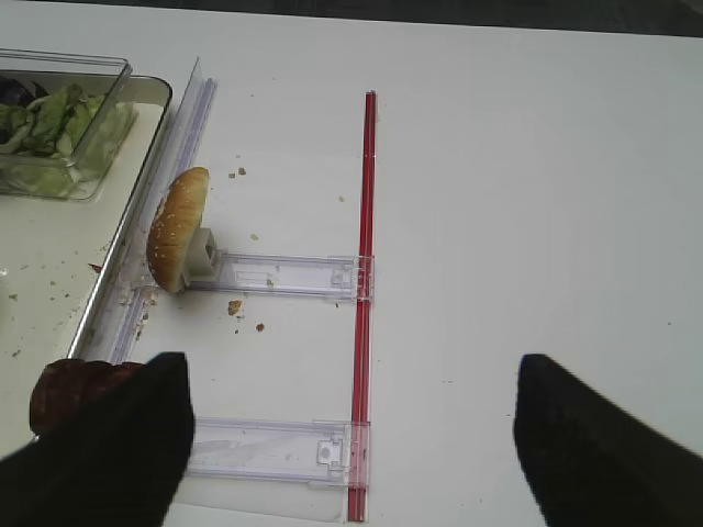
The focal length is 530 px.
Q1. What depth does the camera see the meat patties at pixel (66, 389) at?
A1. The depth is 28.4 centimeters.

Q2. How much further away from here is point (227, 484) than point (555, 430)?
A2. 22.0 centimeters farther.

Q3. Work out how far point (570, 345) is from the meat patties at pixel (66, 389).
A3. Best guess: 32.1 centimeters.

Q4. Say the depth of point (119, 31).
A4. Roughly 60.1 centimeters.

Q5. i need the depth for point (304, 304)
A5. It's about 39.6 centimeters away.

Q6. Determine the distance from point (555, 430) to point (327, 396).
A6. Approximately 26.9 centimeters.

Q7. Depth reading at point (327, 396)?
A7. Around 35.4 centimeters.

